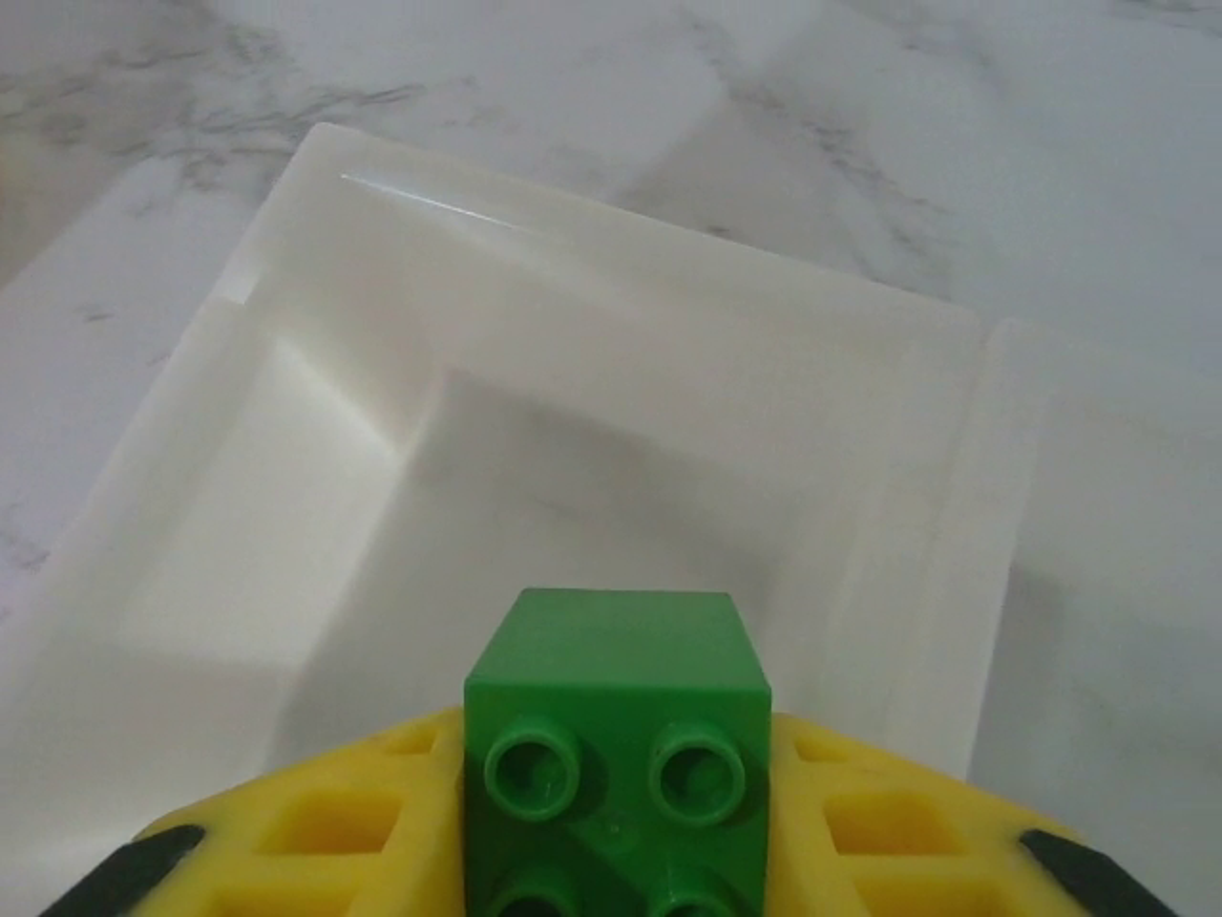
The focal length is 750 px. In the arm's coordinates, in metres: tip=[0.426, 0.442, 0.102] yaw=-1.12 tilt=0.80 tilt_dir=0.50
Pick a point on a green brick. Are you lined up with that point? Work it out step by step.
Green brick: at (617, 734)
Where the gripper would land if it went straight down: (615, 754)
Gap right in the image ~ 0.002 m
Gap up in the image ~ 0.002 m
Image right, in the arm's axes = (cos(yaw), sin(yaw)) = (cos(-1.12), sin(-1.12)) = (0.436, -0.900)
Image up, in the arm's axes = (-sin(yaw), cos(yaw)) = (0.900, 0.436)
Move = gap right * image right + gap up * image up = 0.002 * (0.436, -0.900) + 0.002 * (0.900, 0.436) = (0.003, -0.001) m
Target = tip + move = (0.426, 0.442) + (0.003, -0.001) = (0.429, 0.441) m
Length of the move = sqrt(0.003**2 + (-0.001)**2) = 0.003 m
Lined up (within 0.02 m)? 0.003 < 0.02, so yes
